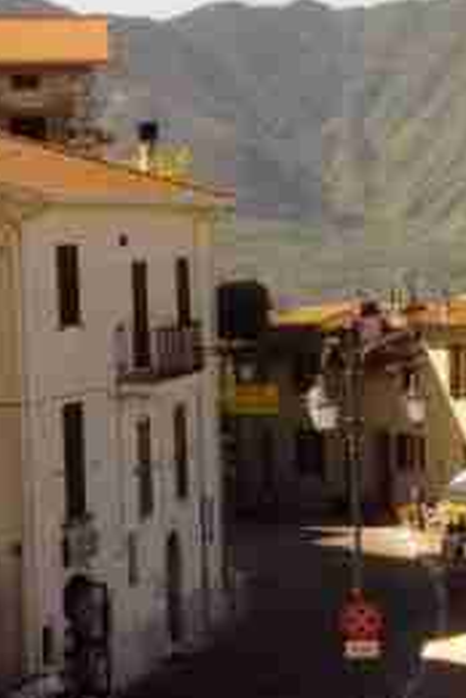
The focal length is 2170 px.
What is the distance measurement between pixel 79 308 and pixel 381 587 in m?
13.5

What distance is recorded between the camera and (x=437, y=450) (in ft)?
206

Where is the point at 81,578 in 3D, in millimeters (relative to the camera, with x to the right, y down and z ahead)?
(-2864, 4360, 41250)

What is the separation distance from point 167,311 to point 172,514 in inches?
172

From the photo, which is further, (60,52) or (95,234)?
(60,52)

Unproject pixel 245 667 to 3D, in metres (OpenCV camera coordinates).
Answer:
(0.24, 6.39, 43.65)

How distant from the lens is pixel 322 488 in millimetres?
66847

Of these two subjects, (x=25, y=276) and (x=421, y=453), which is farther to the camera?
(x=421, y=453)

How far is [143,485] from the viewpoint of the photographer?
4472cm

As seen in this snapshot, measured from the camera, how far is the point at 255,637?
1847 inches

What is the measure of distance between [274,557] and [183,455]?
36.2ft

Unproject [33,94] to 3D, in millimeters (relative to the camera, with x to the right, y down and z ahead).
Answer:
(-6591, -8405, 71787)

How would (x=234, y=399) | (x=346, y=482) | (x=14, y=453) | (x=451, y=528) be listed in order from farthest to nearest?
(x=346, y=482), (x=451, y=528), (x=234, y=399), (x=14, y=453)

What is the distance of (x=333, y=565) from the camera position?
56.0 meters

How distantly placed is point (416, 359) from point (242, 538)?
7275 millimetres

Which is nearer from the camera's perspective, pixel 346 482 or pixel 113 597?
pixel 113 597

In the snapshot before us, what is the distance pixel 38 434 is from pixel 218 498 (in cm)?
1121

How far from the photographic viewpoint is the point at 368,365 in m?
63.7

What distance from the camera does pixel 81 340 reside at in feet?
136

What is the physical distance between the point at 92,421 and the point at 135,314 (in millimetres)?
3427

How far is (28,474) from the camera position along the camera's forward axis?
38.7 meters

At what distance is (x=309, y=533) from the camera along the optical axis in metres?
62.3

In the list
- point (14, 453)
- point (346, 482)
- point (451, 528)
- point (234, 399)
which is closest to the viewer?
point (14, 453)
